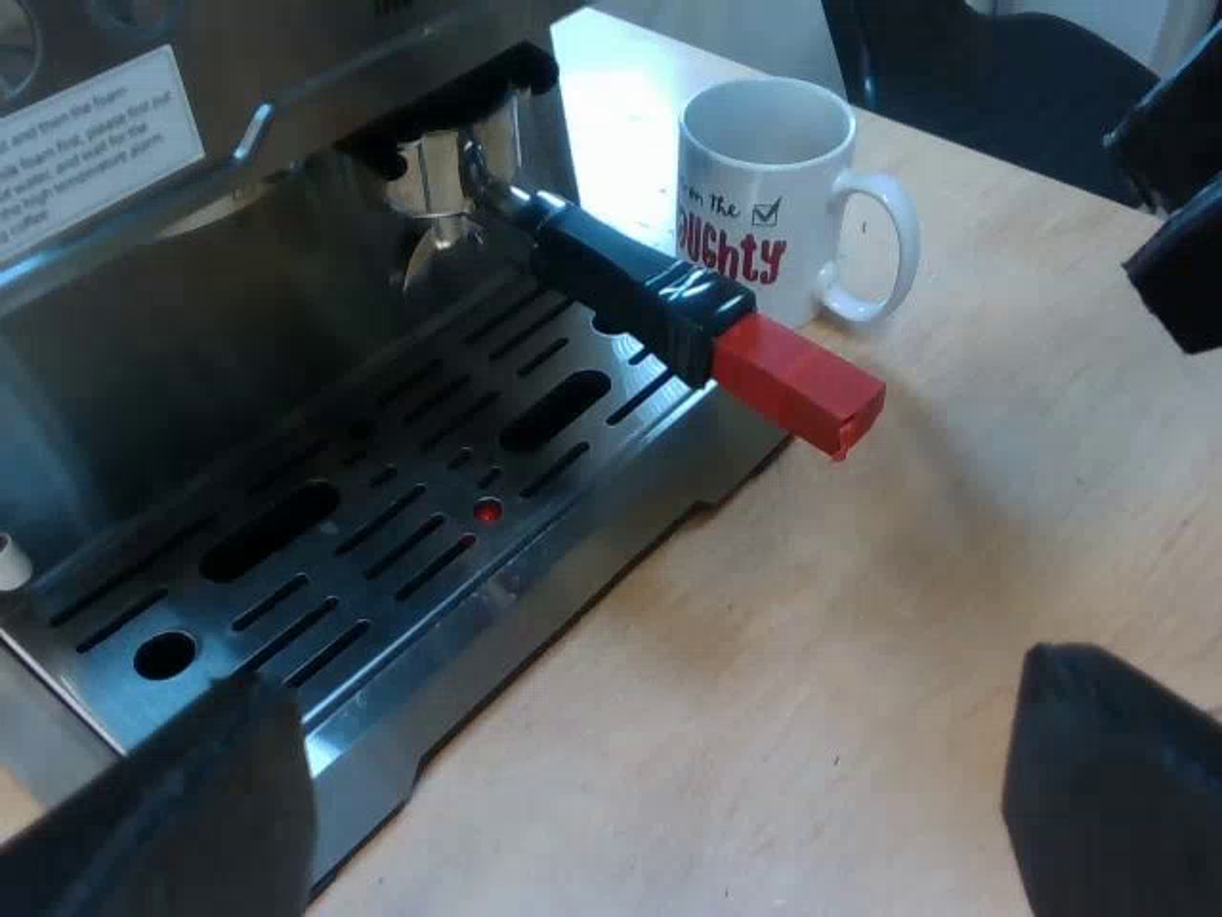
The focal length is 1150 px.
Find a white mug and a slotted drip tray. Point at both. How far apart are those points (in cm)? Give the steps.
White mug: at (770, 182), depth ≈ 50.8 cm
Slotted drip tray: at (302, 568), depth ≈ 39.9 cm
Offset across the image ≈ 23.7 cm
Depth offset = 50.8 - 39.9 = 10.9 cm
Straight-line distance = √(offset across the image² + depth offset²) = √(23.7² + 10.9²) = 26.1 cm
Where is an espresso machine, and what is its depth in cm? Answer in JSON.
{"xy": [333, 440], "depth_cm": 44.3}
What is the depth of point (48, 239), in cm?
22.2
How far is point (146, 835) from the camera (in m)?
0.09
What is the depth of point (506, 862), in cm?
38.7
